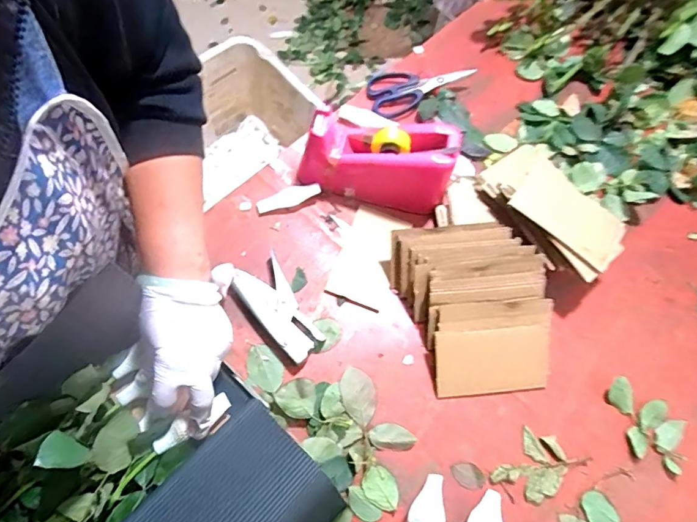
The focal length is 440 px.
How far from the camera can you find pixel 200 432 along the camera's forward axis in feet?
1.341

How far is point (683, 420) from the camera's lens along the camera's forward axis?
53.7cm

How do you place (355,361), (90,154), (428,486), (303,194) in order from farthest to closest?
(303,194), (355,361), (428,486), (90,154)

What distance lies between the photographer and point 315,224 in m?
0.616

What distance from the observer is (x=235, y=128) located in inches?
61.36

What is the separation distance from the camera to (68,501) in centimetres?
38.9

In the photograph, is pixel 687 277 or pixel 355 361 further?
pixel 687 277

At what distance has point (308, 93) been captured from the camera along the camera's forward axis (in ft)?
4.066

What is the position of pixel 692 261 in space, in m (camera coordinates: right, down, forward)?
(0.472, 0.003, 0.642)

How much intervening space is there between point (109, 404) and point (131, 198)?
22.4 cm

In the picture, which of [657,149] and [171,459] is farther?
[657,149]

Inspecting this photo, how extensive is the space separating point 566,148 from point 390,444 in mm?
510

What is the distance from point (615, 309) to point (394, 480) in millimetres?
372

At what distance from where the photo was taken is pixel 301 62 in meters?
1.744

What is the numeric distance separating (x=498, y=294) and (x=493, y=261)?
0.042 m

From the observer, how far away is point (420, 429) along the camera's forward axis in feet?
1.691

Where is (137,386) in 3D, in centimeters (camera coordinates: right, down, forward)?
(-21.7, 12.9, 42.6)

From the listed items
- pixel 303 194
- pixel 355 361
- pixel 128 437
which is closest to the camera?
pixel 128 437

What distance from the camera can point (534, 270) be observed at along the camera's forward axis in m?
0.556

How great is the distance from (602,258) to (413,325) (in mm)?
239

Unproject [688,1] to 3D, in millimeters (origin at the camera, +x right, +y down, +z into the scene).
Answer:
(509, -389, 731)

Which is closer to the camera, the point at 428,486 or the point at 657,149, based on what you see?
the point at 428,486

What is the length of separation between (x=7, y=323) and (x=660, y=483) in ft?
2.181
